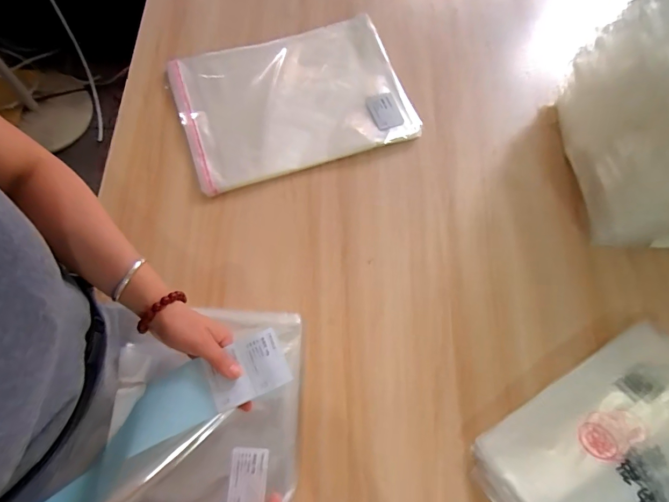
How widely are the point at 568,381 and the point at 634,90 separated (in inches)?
14.75

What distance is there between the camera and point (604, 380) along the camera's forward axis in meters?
0.499

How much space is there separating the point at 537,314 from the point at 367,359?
23.7cm

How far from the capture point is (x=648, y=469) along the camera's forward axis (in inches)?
17.69

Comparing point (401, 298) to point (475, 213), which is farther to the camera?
point (475, 213)

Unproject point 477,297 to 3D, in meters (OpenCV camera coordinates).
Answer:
(0.192, 0.063, 0.546)

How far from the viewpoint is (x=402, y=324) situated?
51.5 cm

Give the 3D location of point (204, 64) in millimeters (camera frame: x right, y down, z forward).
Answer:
(-213, -304, 632)

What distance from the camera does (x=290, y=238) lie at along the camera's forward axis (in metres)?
0.541

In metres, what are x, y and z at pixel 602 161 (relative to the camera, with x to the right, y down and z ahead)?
(0.369, -0.124, 0.571)

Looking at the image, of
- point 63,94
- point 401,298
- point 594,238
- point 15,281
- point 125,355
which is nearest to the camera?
point 15,281

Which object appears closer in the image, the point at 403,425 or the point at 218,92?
the point at 403,425

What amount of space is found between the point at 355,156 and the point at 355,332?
0.268m

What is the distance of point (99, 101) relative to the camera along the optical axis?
5.052 feet

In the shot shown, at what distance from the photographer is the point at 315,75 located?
0.635 metres

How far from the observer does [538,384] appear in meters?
0.501

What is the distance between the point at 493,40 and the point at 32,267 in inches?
36.76

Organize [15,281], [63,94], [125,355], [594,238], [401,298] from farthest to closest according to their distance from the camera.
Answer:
[63,94], [594,238], [401,298], [125,355], [15,281]

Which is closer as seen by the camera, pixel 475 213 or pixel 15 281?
pixel 15 281

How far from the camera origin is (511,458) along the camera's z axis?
454mm

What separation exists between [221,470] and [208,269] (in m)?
0.238

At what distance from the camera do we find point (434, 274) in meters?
0.548

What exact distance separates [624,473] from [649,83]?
45.4 centimetres
